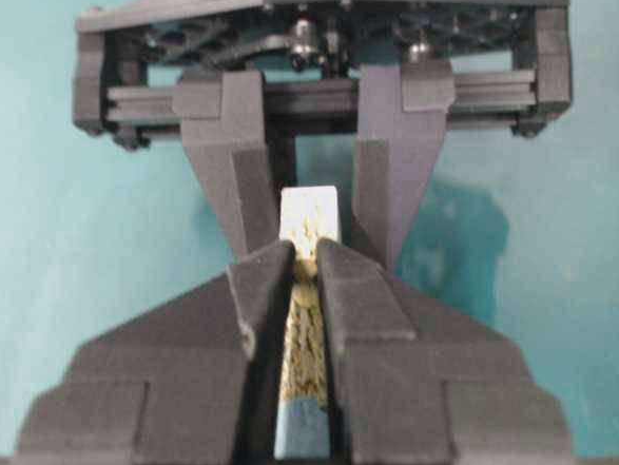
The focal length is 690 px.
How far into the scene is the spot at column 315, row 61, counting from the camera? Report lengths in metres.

0.189

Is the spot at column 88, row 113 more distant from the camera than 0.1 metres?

yes

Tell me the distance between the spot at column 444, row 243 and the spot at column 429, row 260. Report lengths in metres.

0.009

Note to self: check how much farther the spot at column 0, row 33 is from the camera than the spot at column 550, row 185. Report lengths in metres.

0.102

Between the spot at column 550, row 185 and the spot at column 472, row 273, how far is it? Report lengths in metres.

0.048

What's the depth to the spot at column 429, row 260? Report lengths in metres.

0.216

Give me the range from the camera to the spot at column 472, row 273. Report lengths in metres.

0.212

